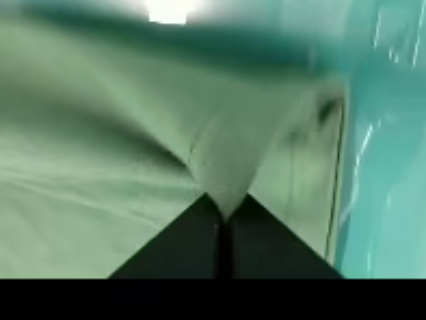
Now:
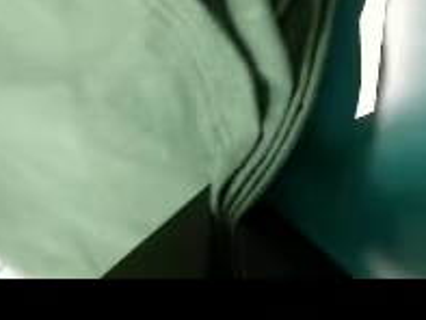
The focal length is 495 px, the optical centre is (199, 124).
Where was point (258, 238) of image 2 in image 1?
on the gripper
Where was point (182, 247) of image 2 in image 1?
on the gripper
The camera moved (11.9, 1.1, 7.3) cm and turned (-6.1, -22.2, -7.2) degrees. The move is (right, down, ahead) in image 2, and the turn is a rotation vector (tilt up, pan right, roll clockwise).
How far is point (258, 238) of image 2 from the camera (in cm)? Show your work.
In image 1: it moves with the camera, so can't triangulate
Estimated depth ≈ 12.3 cm
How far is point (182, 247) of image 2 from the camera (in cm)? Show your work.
In image 1: it moves with the camera, so can't triangulate
Estimated depth ≈ 11.6 cm
